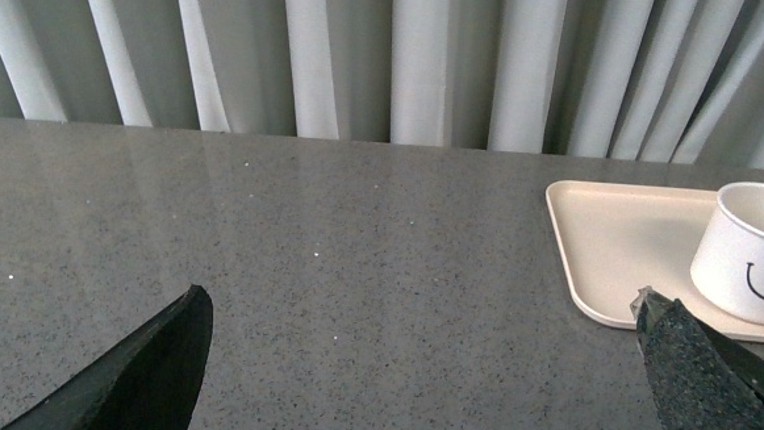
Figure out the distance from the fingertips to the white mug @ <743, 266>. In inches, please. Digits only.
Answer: 16.1
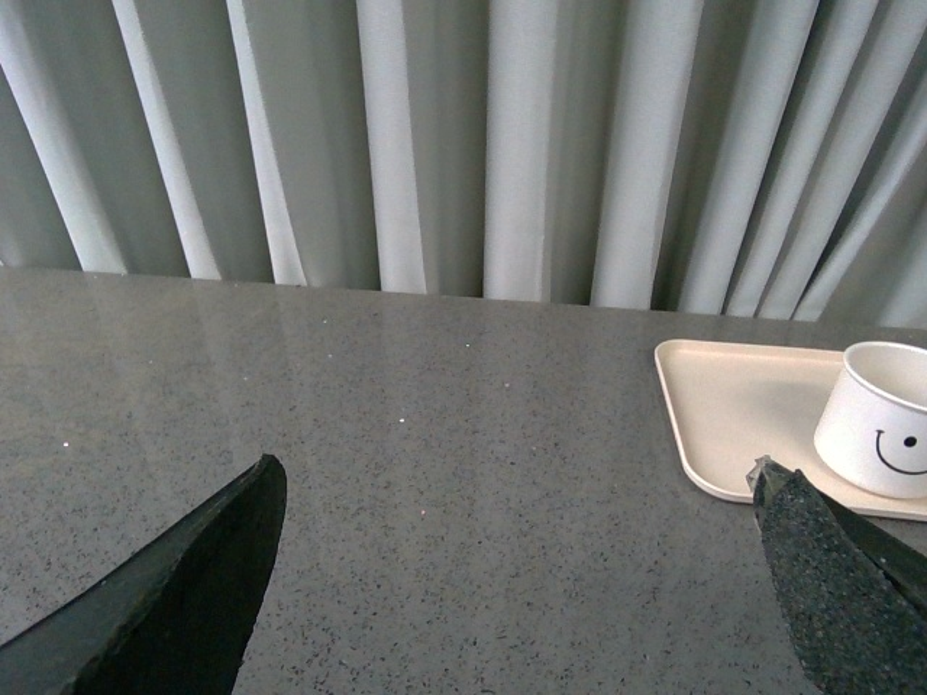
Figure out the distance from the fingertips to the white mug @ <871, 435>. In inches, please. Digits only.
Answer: 16.2
